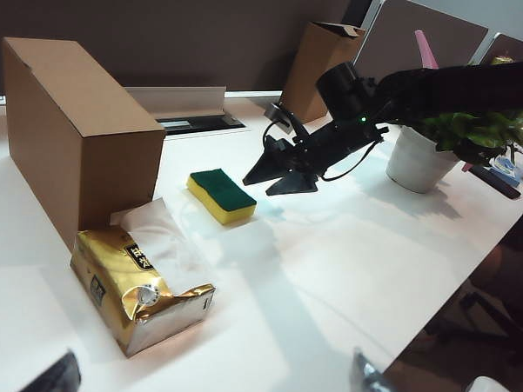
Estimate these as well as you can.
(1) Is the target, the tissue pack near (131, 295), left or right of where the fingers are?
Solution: It's left for the tissue pack near (131, 295).
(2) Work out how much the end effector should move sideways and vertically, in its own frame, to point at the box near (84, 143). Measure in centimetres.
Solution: It's 15.3 centimetres left and 4.9 centimetres down.
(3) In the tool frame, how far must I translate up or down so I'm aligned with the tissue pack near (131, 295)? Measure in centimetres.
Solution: You'd move 18.3 centimetres down.
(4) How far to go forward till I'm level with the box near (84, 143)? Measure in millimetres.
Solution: The box near (84, 143) is 294 millimetres ahead.
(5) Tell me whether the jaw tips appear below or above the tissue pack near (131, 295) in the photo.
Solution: In the photo, the jaw tips are below the tissue pack near (131, 295).
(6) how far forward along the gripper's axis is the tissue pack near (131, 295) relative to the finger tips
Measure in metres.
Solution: 0.235 metres forward.
